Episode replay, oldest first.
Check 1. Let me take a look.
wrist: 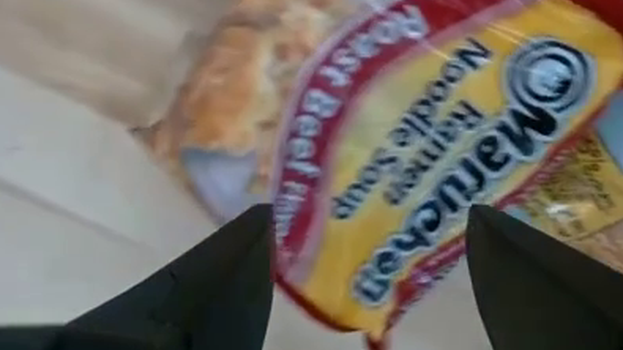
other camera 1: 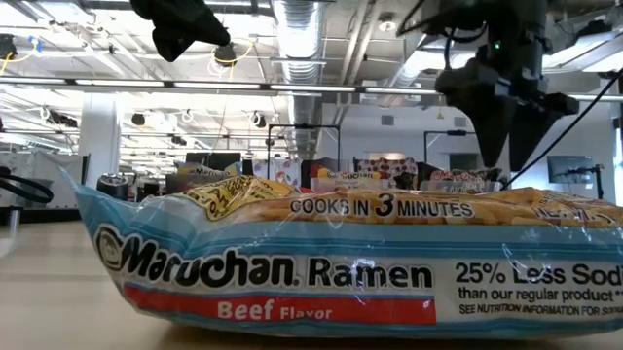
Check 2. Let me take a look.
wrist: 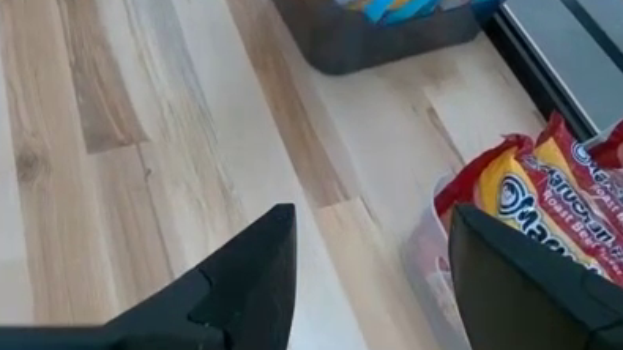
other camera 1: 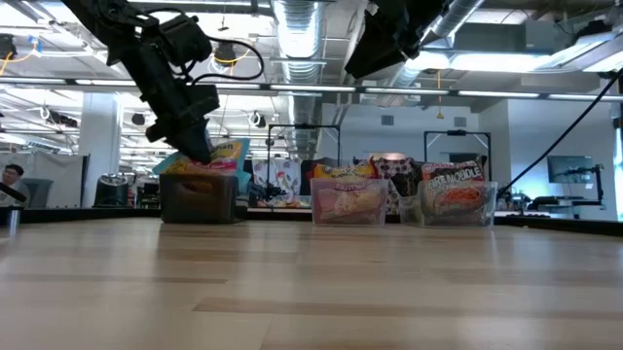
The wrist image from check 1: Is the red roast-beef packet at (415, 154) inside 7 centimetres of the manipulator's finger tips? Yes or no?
Yes.

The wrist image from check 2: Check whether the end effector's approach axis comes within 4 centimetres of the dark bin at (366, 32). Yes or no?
Yes.

